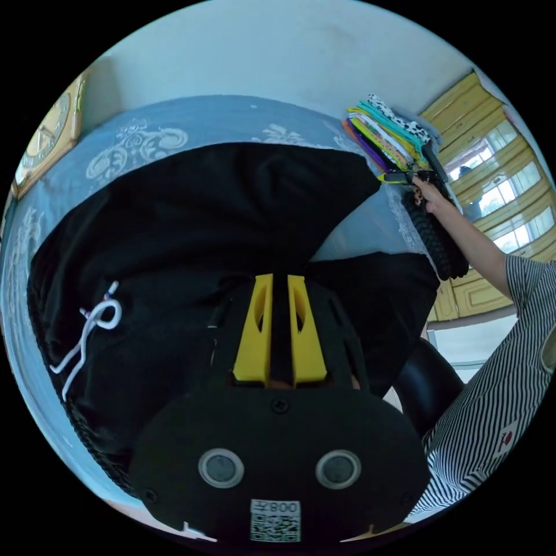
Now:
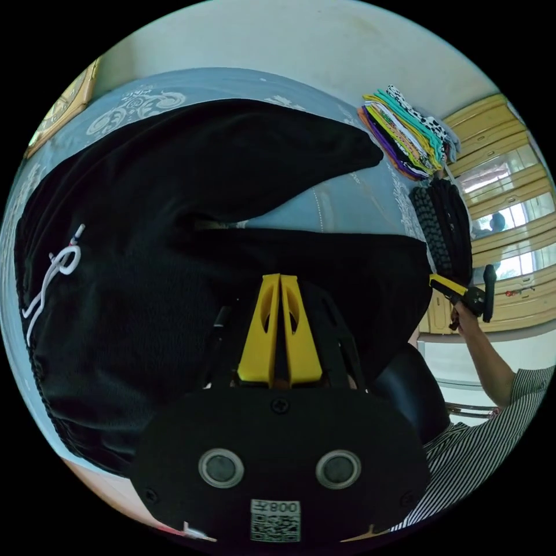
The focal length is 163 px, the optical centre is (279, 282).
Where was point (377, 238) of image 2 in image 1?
[383, 256]
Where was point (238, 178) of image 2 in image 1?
[268, 227]
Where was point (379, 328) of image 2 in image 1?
[395, 333]
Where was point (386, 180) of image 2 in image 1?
[381, 194]
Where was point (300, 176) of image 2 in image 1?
[315, 214]
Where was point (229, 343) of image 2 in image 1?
on the gripper
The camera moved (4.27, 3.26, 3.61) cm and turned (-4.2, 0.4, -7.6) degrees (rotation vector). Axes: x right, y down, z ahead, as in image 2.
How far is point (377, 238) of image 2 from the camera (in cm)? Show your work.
Match in image 1: (383, 256)
Lens distortion: too large to triangulate
Estimated depth ≈ 25.6 cm
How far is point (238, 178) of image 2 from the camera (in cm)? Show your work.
Match in image 1: (268, 227)
Lens distortion: too large to triangulate
Estimated depth ≈ 16.7 cm
